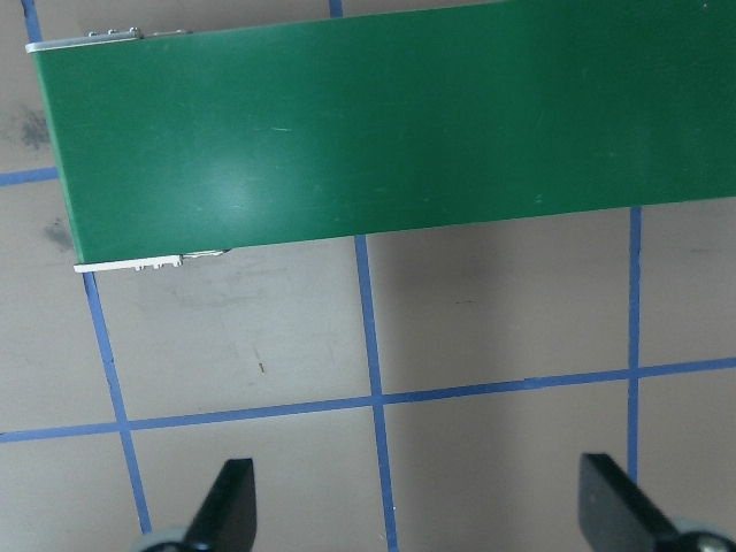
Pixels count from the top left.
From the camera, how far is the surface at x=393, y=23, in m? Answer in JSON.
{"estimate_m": 0.367}
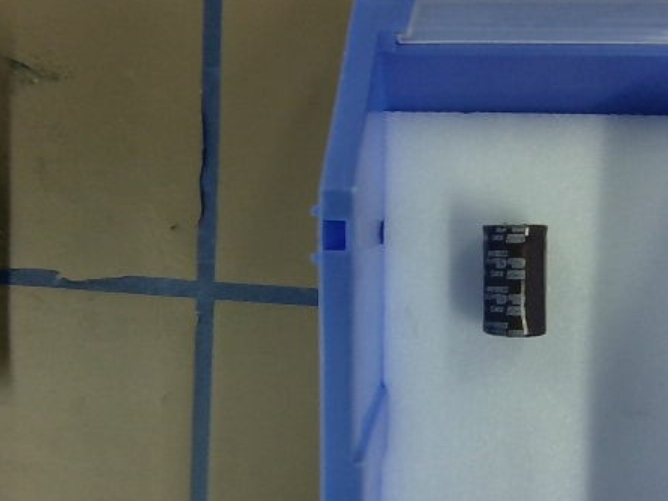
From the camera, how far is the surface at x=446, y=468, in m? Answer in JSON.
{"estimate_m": 0.342}
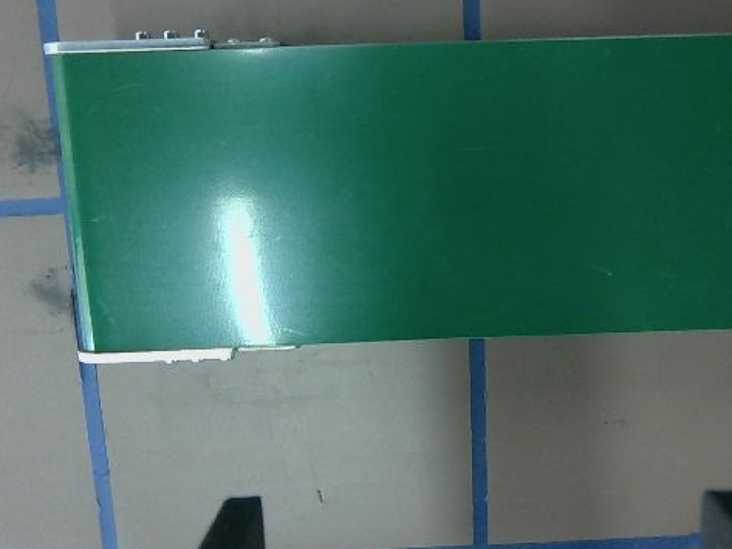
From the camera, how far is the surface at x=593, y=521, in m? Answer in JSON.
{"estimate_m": 0.464}
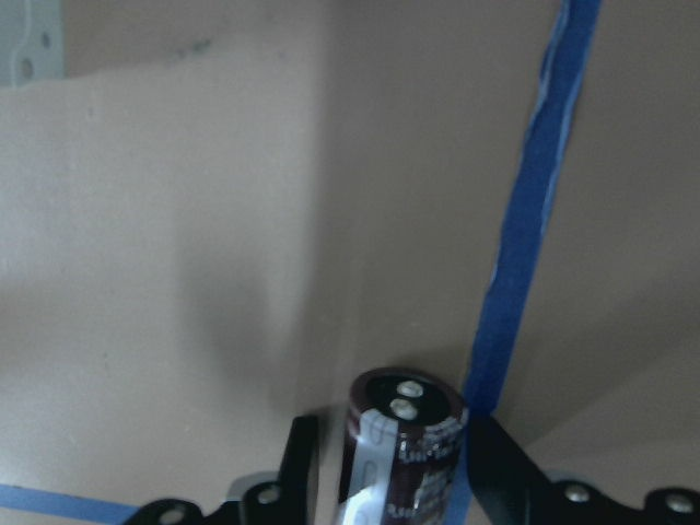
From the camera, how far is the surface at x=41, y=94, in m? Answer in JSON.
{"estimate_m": 0.125}
